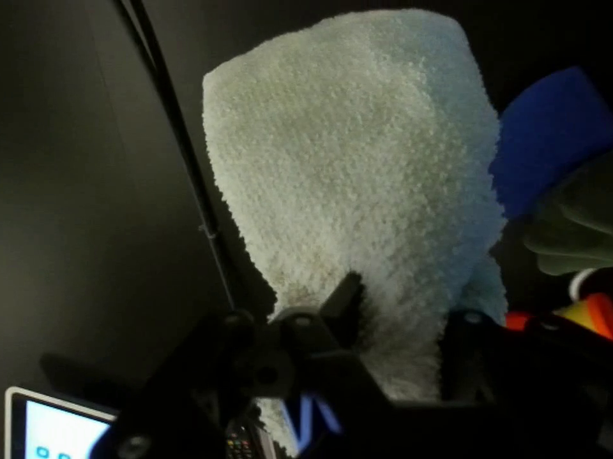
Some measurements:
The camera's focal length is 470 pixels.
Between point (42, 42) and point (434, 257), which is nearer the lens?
I'd say point (434, 257).

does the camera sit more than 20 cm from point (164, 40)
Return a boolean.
True

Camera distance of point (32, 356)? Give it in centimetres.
62 cm or so.

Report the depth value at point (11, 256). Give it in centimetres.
52 cm from the camera.

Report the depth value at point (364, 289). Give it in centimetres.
Roughly 14 cm from the viewpoint.

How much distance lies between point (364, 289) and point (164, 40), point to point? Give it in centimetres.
Looks like 30 cm.

